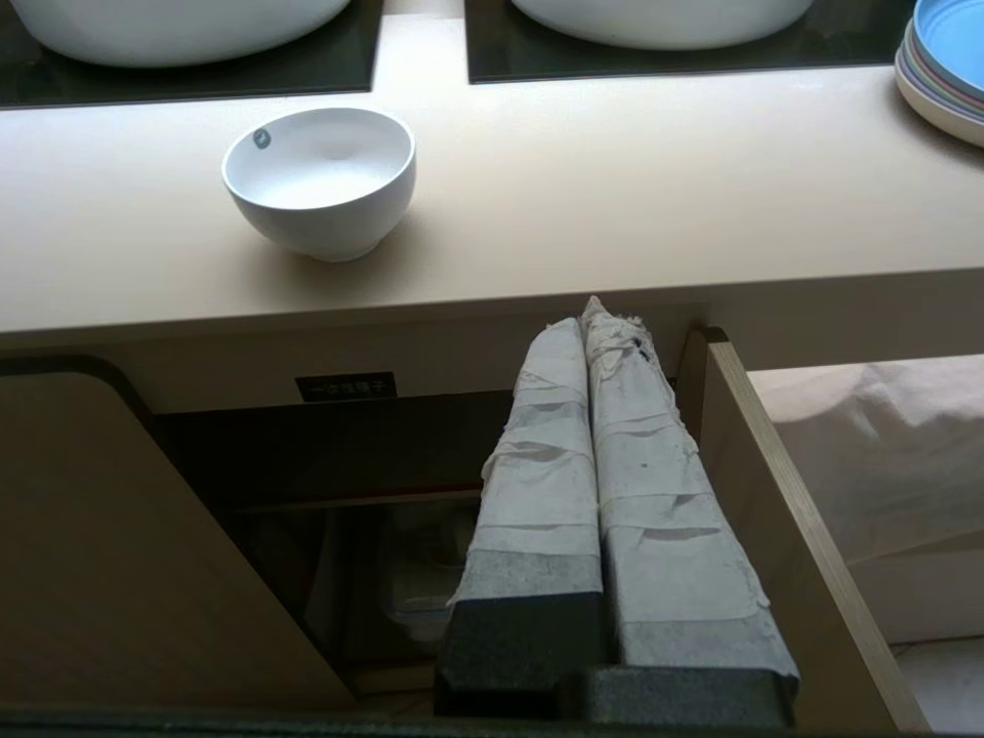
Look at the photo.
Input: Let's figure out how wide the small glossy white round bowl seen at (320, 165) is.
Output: 10.9 cm
